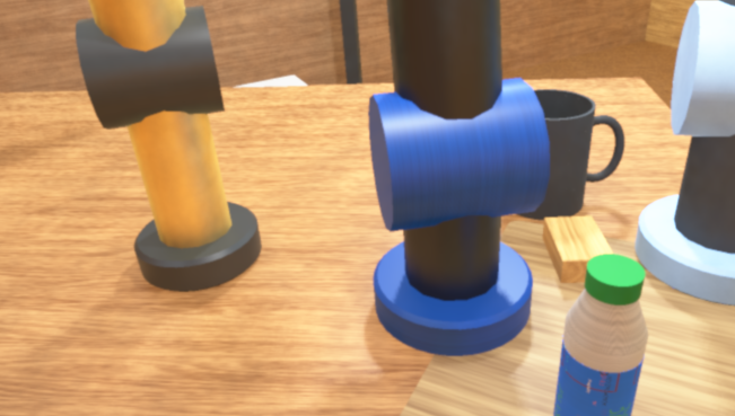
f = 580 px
For the bottle located at (601, 361) and the spot at (685, 52), whose distance to the camera is larger? Answer in a sentence. Between the bottle located at (601, 361) and the spot at (685, 52), the greater distance from the camera belongs to the spot at (685, 52).
From where this photo was taken, how far away is the block located at (572, 245)? Answer in a sentence. The camera sees the block located at (572, 245) at a depth of 52.5 cm.
What's the straight distance from the bottle located at (601, 361) over to the block located at (572, 245)? Answer in a sentence. The actual distance between the bottle located at (601, 361) and the block located at (572, 245) is close to 21.7 cm.
How much larger is the depth of the spot at (661, 211) than that of the spot at (474, 102)? Answer in a sentence. The front-to-back separation from the spot at (474, 102) back to the spot at (661, 211) is 16.0 cm.
Is the spot at (636, 282) further away from the camera than the spot at (510, 120)? True or false? False
